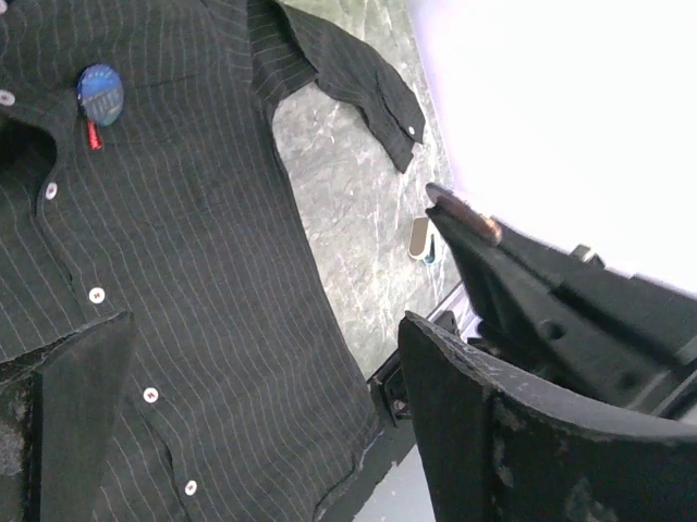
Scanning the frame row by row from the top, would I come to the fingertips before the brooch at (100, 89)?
Nope.
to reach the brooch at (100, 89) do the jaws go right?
Nope.
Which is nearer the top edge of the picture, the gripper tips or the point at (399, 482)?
The gripper tips.
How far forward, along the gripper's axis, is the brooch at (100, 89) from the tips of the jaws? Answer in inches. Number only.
9.1
